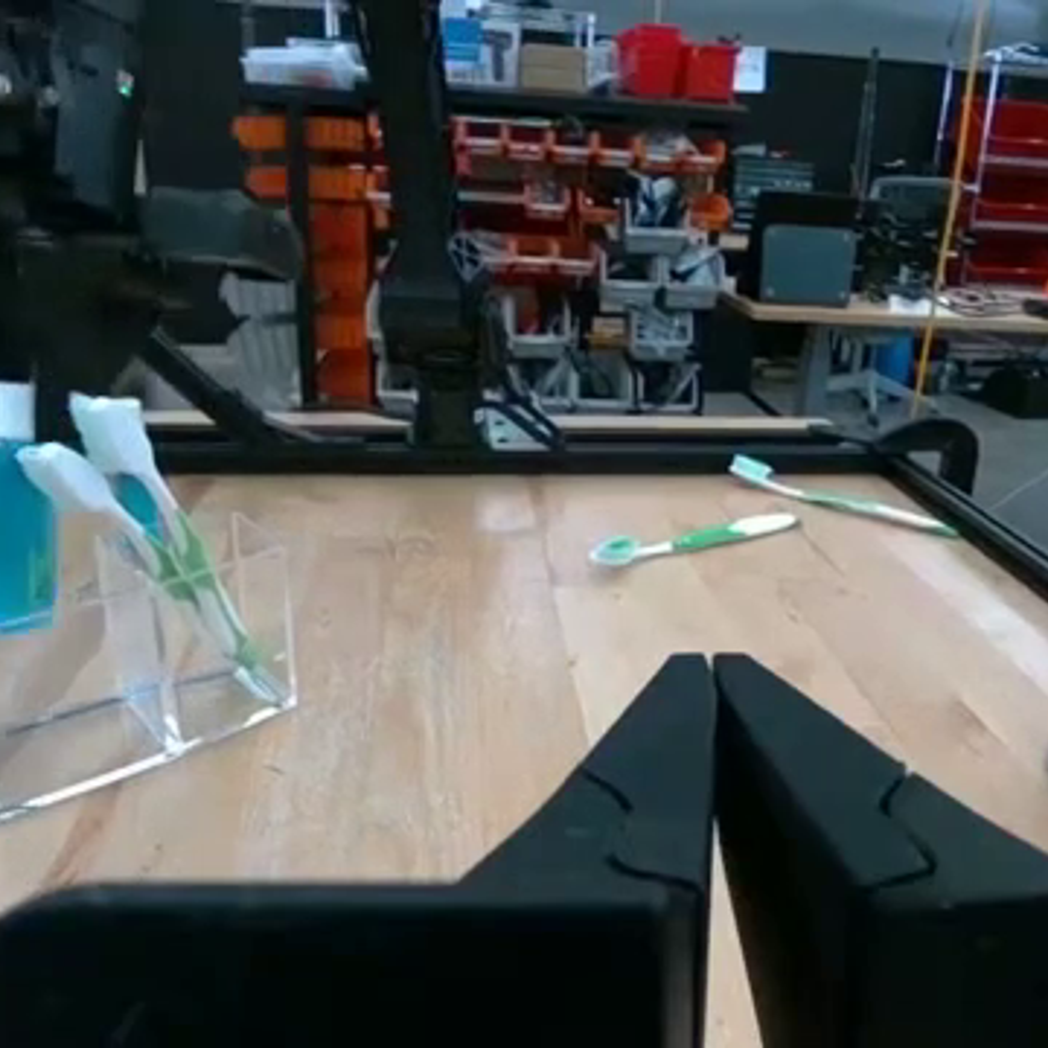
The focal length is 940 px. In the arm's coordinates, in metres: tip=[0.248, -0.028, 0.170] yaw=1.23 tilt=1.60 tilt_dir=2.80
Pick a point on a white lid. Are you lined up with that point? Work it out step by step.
White lid: pixel (7, 394)
Where the gripper would land, going straight down: below the picture
Offset right in the picture ≈ -0.224 m
Offset up in the picture ≈ 0.227 m
Picture right, in the arm's axes = (cos(yaw), sin(yaw)) = (cos(1.23), sin(1.23)) = (0.334, 0.942)
Picture up, in the arm's axes = (-sin(yaw), cos(yaw)) = (-0.942, 0.334)
Move = offset right × picture right + offset up × picture up = -0.224 × (0.334, 0.942) + 0.227 × (-0.942, 0.334) = (-0.289, -0.135) m
New position = tip + move = (0.248, -0.028) + (-0.289, -0.135) = (-0.041, -0.163) m
Length of the move = √((-0.289)² + (-0.135)²) = 0.319 m
Lined up (within 0.02 m)? 0.319 ≥ 0.02, so no
